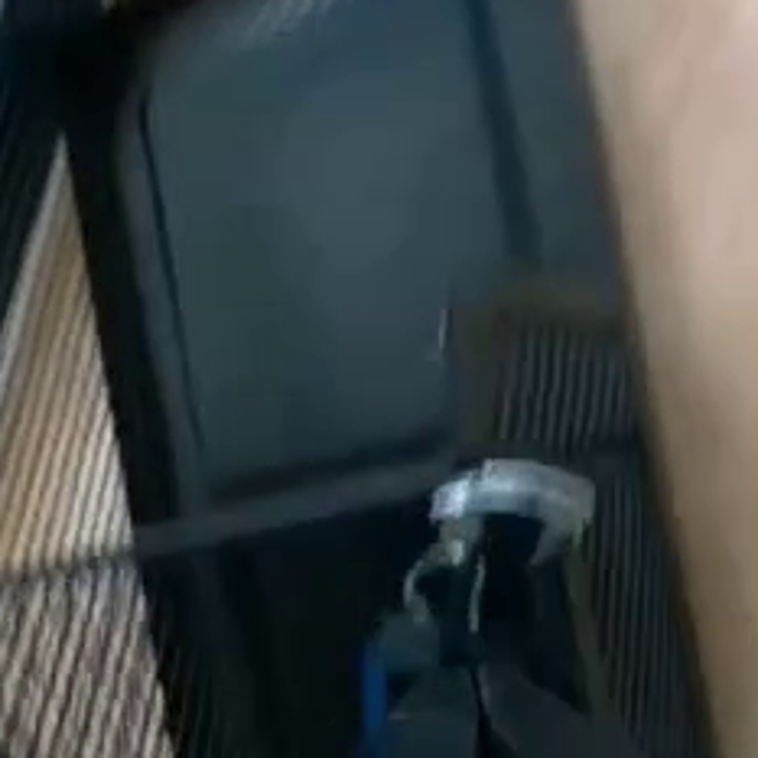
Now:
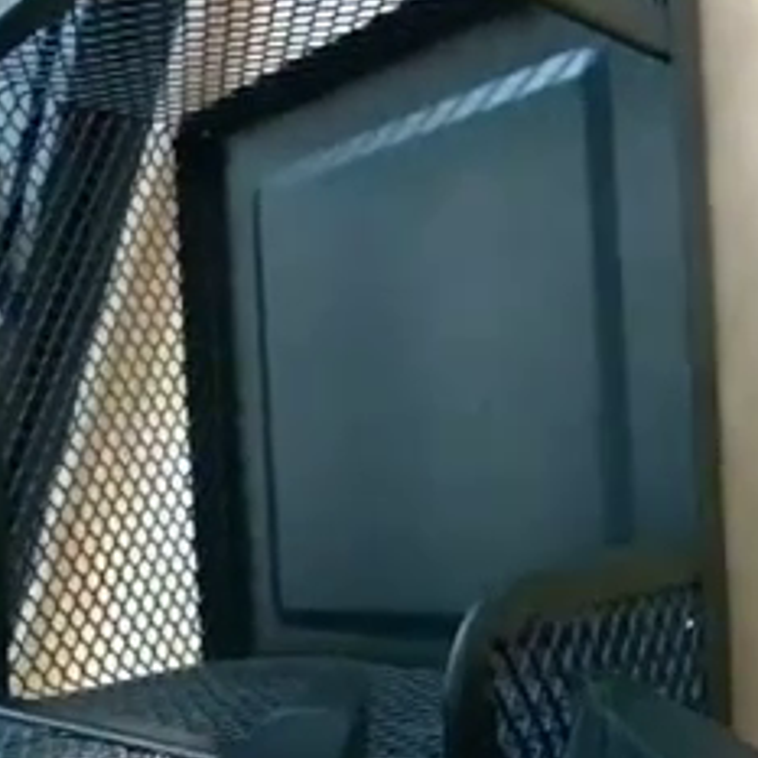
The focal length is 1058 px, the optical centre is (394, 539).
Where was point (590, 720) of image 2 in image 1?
on the gripper
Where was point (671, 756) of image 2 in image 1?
on the gripper
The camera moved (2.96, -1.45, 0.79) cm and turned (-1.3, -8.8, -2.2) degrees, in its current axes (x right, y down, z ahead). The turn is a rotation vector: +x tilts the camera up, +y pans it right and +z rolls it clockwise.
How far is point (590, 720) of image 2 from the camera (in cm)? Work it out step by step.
In image 1: it moves with the camera, so can't triangulate
Depth by eye ≈ 9.6 cm
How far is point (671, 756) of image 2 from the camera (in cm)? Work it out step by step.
In image 1: it moves with the camera, so can't triangulate
Depth by eye ≈ 8.2 cm
